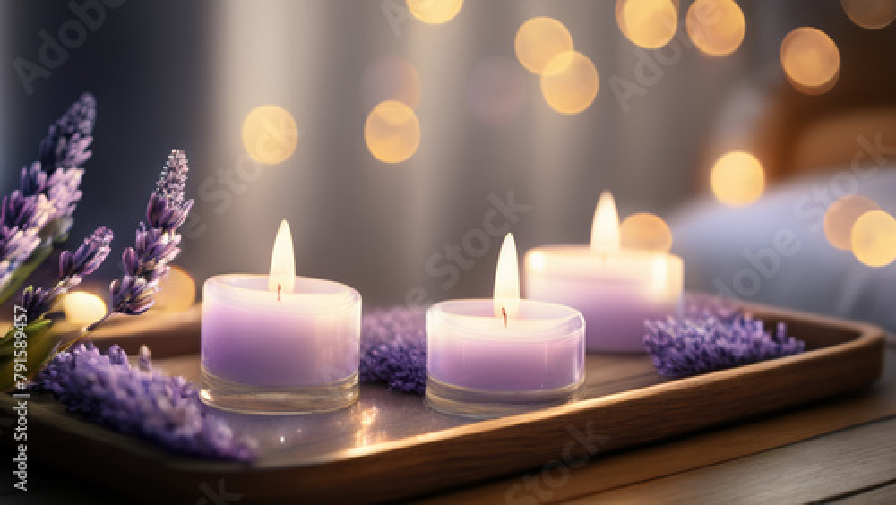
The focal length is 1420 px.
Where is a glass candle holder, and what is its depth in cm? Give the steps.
Location: (502, 357)
Edges: (427, 360), (583, 353)
Apparent size = sqrt((583 - 427)^2 + (360 - 353)^2) = 156 px
Physical size ≈ 5.8 cm
Depth = focal length * physical size / apparent size = 1420 * 5.8 / 156 = 52.8 cm
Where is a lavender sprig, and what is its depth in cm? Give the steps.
Location: (140, 403)
Edges: (49, 364), (255, 453)
Apparent size = sqrt((255 - 49)^2 + (453 - 364)^2) = 224 px
Physical size ≈ 7.5 cm
Depth = focal length * physical size / apparent size = 1420 * 7.5 / 224 = 47.5 cm
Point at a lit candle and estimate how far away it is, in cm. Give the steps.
Location: (280, 339)
Edges: (203, 319), (357, 359)
Apparent size = sqrt((357 - 203)^2 + (359 - 319)^2) = 159 px
Physical size ≈ 5.8 cm
Depth = focal length * physical size / apparent size = 1420 * 5.8 / 159 = 51.8 cm
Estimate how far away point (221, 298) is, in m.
0.522
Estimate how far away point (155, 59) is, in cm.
63.1
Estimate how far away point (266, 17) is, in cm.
67.3
